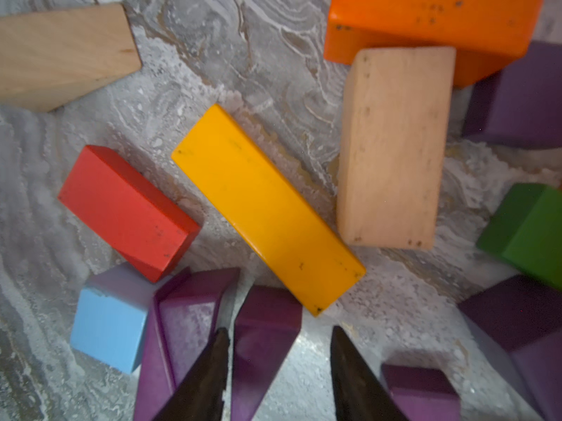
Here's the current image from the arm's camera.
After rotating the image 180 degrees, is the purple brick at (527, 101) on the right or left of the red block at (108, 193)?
Left.
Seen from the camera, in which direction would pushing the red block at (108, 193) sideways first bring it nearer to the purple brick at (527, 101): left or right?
Right.
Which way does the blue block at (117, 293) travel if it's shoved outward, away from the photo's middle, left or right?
Left.
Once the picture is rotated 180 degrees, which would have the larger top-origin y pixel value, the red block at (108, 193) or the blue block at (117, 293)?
The red block.
